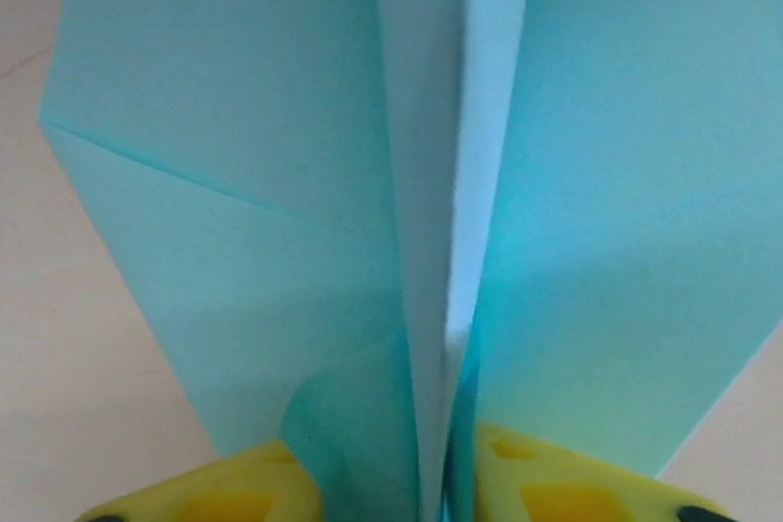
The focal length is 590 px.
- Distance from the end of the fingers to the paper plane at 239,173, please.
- approx. 5.0 cm
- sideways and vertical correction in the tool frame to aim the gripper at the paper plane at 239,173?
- left: 2.4 cm and up: 4.2 cm
